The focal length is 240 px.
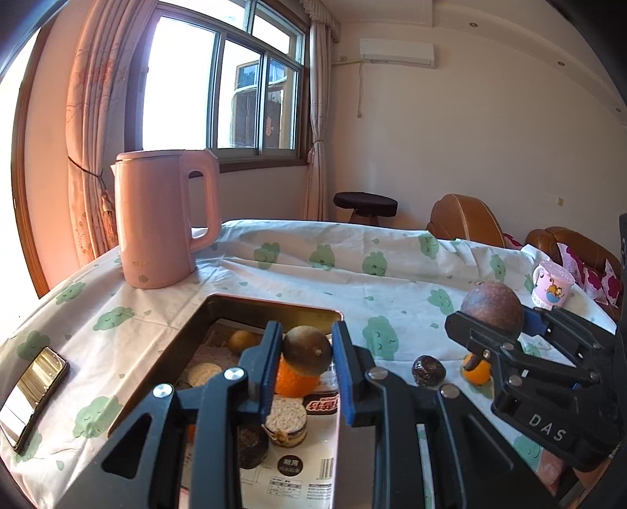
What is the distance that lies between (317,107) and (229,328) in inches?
90.94

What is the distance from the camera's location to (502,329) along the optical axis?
0.10 meters

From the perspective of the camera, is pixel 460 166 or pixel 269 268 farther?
pixel 460 166

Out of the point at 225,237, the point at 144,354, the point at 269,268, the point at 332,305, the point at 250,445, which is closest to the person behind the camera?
the point at 250,445

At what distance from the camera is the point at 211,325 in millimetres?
261

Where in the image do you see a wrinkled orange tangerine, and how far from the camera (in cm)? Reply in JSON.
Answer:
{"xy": [292, 382], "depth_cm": 17.5}

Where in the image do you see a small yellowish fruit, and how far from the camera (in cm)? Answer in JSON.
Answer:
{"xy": [241, 341], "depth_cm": 22.4}

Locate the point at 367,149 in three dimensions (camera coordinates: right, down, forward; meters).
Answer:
(0.645, -1.259, 2.277)

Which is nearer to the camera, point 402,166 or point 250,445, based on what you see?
point 250,445

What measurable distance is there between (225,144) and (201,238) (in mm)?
1346

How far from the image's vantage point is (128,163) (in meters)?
0.25

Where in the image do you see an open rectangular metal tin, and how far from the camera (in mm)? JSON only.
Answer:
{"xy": [274, 304], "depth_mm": 249}

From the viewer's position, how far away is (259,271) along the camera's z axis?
38.6 cm

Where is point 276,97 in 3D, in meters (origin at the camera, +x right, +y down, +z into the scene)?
(-0.272, -1.509, 1.716)

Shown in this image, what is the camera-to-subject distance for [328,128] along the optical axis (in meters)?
2.25

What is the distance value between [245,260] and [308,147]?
7.057ft

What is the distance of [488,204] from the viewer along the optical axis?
1.94 metres

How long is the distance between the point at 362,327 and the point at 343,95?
8.786 feet

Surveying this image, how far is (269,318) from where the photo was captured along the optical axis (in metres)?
0.26

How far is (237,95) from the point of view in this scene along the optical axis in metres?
1.33

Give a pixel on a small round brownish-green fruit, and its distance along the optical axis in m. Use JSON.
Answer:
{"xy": [307, 349], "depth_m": 0.110}

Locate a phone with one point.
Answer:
[33,392]
